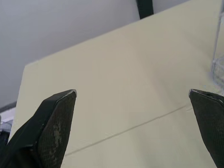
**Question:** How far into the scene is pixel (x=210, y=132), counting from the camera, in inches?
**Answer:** 3.1

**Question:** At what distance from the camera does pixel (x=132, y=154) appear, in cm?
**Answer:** 30.0

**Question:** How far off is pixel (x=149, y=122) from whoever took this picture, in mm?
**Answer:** 329

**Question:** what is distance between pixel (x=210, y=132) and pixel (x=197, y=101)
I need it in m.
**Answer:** 0.018

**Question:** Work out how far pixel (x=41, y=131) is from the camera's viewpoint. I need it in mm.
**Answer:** 60

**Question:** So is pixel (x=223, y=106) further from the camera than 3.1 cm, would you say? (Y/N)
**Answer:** Y.

